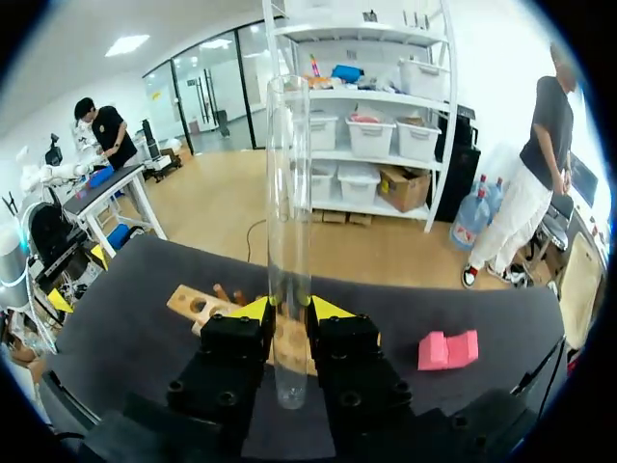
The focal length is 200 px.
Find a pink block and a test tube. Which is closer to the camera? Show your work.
Pink block: at (434, 347), depth ≈ 17.0 cm
Test tube: at (287, 147), depth ≈ 9.2 cm
Comparison: 9.2 < 17.0
Closer to the camera: test tube
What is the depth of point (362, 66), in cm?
120.1
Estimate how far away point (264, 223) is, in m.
1.745
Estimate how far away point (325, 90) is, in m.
1.037
